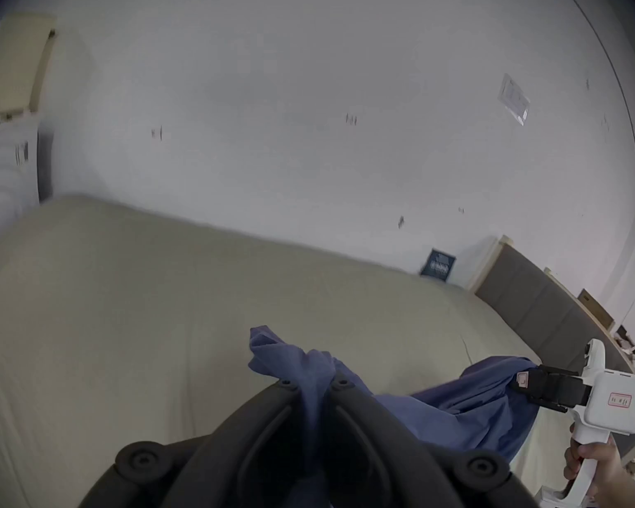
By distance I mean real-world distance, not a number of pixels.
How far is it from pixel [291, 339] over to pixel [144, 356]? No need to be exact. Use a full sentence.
The Euclidean distance from pixel [291, 339] to pixel [144, 356] measures 0.27 meters.
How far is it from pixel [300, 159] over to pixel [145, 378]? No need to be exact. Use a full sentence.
The Euclidean distance from pixel [300, 159] to pixel [145, 378] measures 0.74 meters.
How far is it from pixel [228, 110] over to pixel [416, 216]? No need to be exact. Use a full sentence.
The Euclidean distance from pixel [228, 110] to pixel [416, 216] measures 0.81 meters.
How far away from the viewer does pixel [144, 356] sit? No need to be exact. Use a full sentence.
Pixel [144, 356] lies at roughly 0.28 meters from the camera.
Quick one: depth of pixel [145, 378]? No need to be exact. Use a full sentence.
From the lens, pixel [145, 378] is about 0.25 meters away.
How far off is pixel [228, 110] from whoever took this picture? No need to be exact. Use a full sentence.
From the look of it, pixel [228, 110] is 0.64 meters from the camera.
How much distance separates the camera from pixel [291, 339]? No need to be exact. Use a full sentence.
From where the picture was taken, pixel [291, 339] is about 0.43 meters away.
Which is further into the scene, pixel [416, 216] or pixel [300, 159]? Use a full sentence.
In this photo, of pixel [416, 216] and pixel [300, 159], the more distant one is pixel [416, 216].
